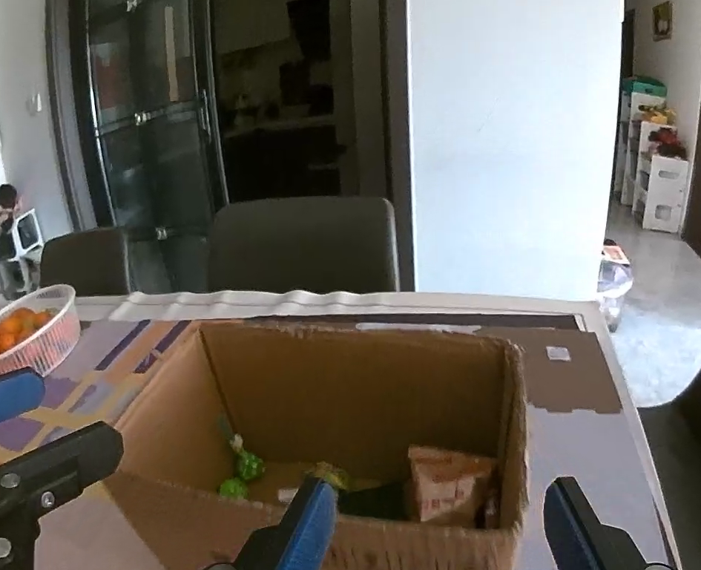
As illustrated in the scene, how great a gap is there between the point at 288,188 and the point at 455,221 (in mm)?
2407

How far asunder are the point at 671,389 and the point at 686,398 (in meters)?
1.010

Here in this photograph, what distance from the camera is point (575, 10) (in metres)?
1.000

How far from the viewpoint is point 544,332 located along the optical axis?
54.4 cm

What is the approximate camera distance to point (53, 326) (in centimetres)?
60.8

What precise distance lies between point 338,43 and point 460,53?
20.54 inches

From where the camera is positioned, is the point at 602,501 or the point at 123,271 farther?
the point at 123,271

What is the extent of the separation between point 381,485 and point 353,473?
26 millimetres

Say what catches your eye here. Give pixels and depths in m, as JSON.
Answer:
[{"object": "table", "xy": [625, 445], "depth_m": 0.348}, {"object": "flattened brown cardboard sheet", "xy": [573, 378], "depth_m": 0.450}, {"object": "tan snack pack", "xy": [447, 482], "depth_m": 0.285}]

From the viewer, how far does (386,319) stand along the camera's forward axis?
616mm

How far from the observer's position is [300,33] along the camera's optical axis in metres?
3.154

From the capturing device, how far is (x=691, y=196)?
2645 millimetres

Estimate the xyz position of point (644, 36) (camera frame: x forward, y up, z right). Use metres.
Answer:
(3.238, 2.543, 2.577)

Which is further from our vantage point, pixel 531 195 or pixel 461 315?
pixel 531 195

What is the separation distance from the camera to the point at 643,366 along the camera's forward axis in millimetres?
1543

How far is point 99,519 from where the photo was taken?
0.350m

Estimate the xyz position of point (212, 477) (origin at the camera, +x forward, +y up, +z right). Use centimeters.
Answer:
(33.4, -14.8, -11.7)

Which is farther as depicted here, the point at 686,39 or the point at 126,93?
the point at 686,39
